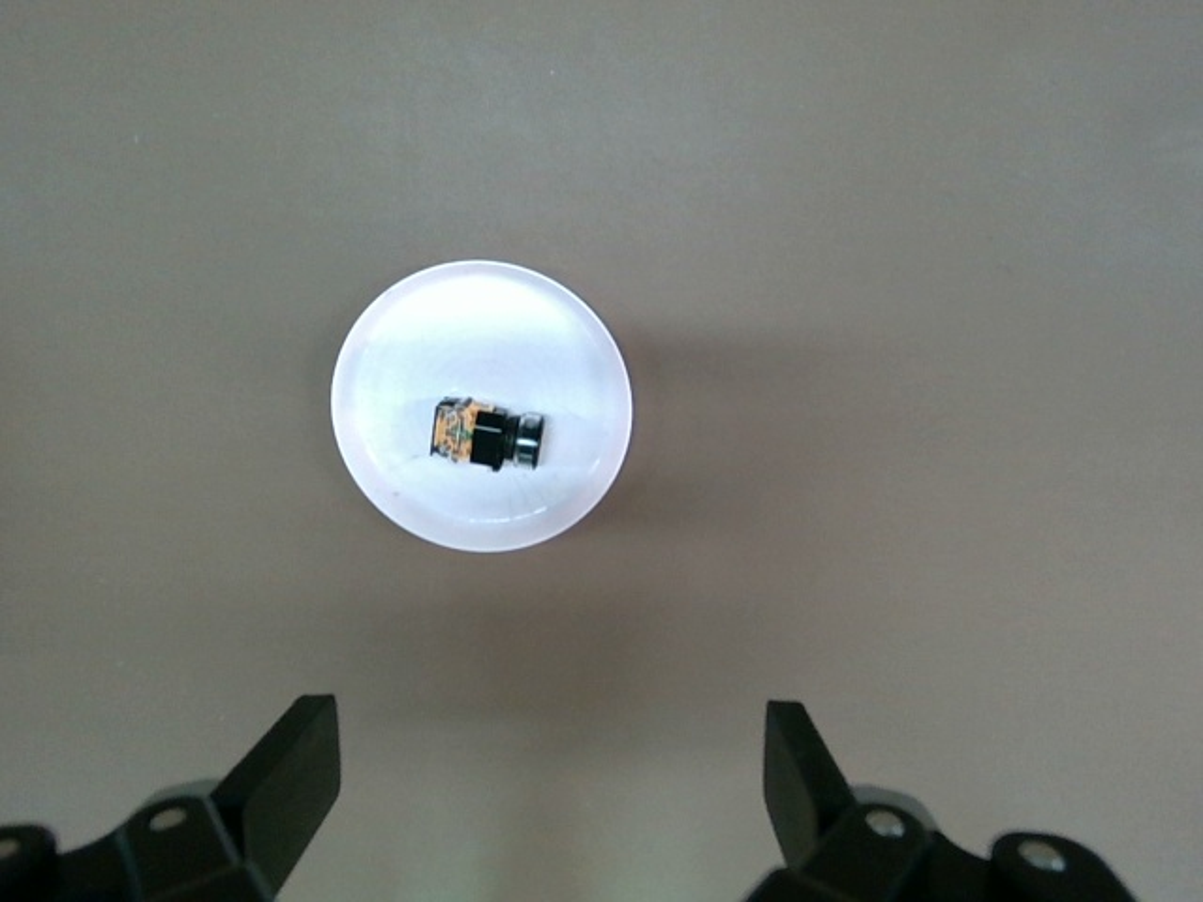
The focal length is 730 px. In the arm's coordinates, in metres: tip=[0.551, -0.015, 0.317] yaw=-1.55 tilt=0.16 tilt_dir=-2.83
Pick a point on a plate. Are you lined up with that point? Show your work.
Plate: pixel (495, 333)
Where the gripper would land: (561, 417)
Gap right in the image: about -0.040 m
Gap up in the image: about 0.055 m
Image right, in the arm's axes = (cos(yaw), sin(yaw)) = (cos(-1.55), sin(-1.55)) = (0.021, -1.000)
Image up, in the arm's axes = (-sin(yaw), cos(yaw)) = (1.000, 0.021)
Move = gap right * image right + gap up * image up = -0.040 * (0.021, -1.000) + 0.055 * (1.000, 0.021) = (0.054, 0.041) m
Target = tip + move = (0.551, -0.015) + (0.054, 0.041) = (0.605, 0.026) m
Distance to move = sqrt(0.054^2 + 0.041^2) = 0.068 m
Lined up (within 0.02 m)? 0.068 >= 0.02, so no
